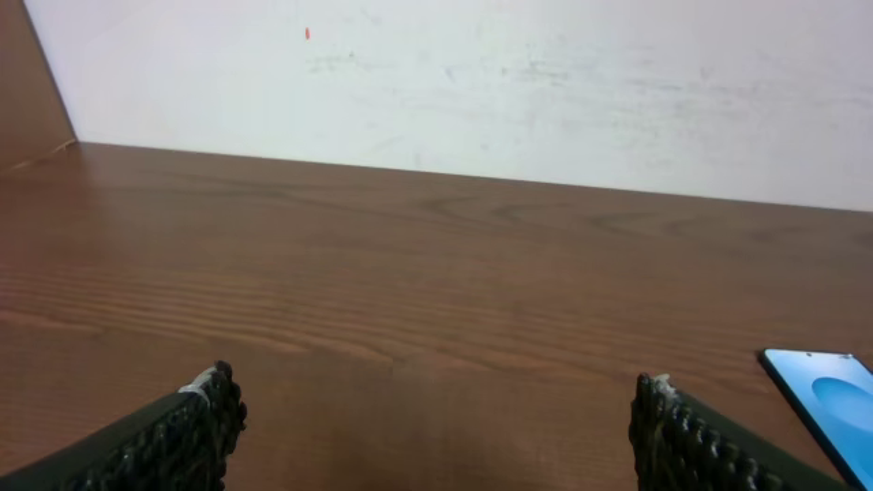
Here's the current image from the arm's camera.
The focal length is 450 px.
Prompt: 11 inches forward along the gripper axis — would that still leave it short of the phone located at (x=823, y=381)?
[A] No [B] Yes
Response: A

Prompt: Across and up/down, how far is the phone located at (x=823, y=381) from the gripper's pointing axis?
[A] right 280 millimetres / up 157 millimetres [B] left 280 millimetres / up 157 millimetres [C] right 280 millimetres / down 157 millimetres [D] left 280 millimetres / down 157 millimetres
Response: C

